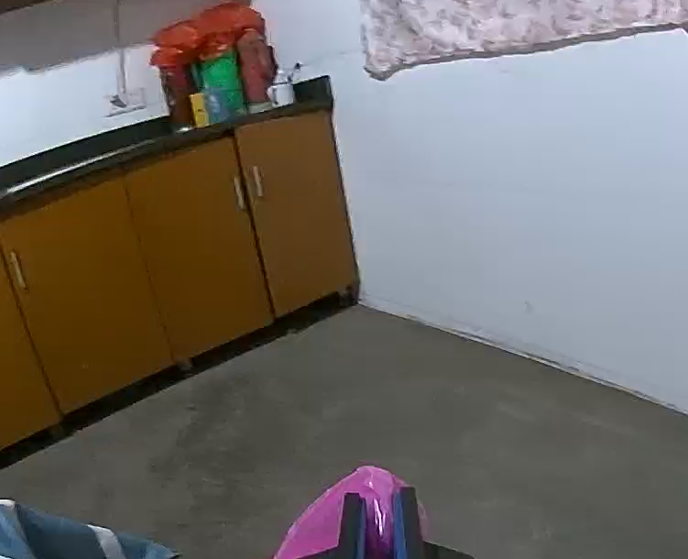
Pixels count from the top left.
[request] Roughly how far is point column 45, row 82 from the floor near column 565, row 468 in the actual scene? Use a full sentence. If something is missing from the image, reply 'null'.
[reply] Going straight from point column 45, row 82 to the floor near column 565, row 468 covers 2.09 m.
[request] Is point column 407, row 309 nearer the camera than point column 537, row 147 is?
[reply] No.
[request] What's the depth of point column 118, row 273 in this frame? Use a full sentence.
[reply] From the look of it, point column 118, row 273 is 1.59 m from the camera.
